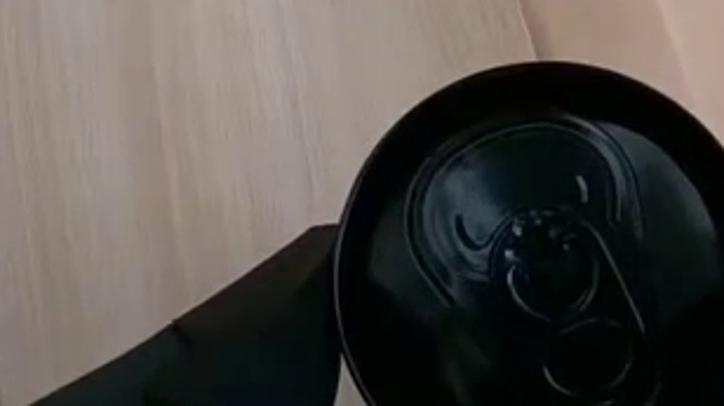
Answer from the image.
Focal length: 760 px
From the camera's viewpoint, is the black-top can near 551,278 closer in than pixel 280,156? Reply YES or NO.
YES
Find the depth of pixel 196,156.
27.3cm
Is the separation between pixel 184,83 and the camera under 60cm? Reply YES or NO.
YES
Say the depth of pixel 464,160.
9.9cm
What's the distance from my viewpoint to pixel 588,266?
9.3cm
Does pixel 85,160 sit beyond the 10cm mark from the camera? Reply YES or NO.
YES
